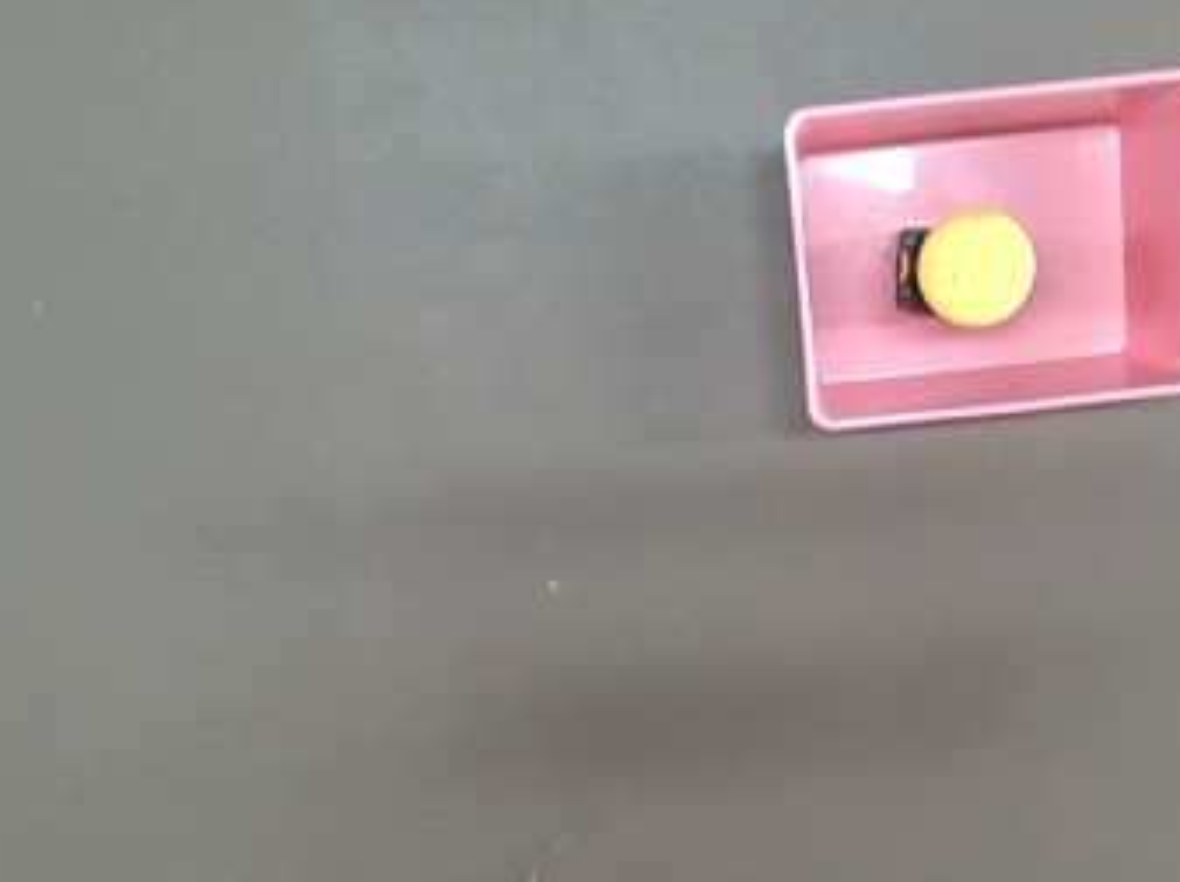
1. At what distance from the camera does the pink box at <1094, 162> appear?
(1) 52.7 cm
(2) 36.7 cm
(1) 52.7 cm
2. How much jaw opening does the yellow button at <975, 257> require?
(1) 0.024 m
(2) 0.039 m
(2) 0.039 m
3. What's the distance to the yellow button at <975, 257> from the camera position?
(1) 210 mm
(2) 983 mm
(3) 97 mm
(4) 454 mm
(4) 454 mm
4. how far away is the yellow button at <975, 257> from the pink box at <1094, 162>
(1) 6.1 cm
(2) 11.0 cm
(2) 11.0 cm
